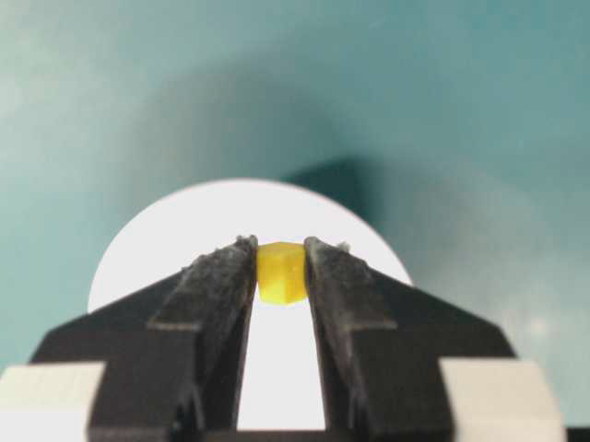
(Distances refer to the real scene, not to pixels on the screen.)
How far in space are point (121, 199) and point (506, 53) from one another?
22.6cm

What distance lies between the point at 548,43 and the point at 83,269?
0.289 meters

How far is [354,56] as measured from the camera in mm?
312

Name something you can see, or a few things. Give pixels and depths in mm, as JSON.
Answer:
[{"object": "yellow hexagonal prism block", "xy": [281, 273], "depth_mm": 160}, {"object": "white bowl", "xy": [174, 243], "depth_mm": 313}]

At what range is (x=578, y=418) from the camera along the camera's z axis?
35.6cm

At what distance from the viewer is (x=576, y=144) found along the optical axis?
312 millimetres

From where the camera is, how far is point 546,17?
297 mm

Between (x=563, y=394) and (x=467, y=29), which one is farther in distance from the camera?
(x=563, y=394)

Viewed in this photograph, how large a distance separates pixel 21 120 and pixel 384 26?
211 mm

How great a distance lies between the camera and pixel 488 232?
1.088ft

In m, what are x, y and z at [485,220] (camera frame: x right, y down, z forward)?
(0.106, -0.005, 0.330)

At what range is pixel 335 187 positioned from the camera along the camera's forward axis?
0.334 metres

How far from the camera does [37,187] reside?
13.98 inches

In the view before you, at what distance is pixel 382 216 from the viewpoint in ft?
1.102

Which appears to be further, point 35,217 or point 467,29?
point 35,217

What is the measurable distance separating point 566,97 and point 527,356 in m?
0.149

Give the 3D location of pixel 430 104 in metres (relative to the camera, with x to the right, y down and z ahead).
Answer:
(0.072, -0.066, 0.315)
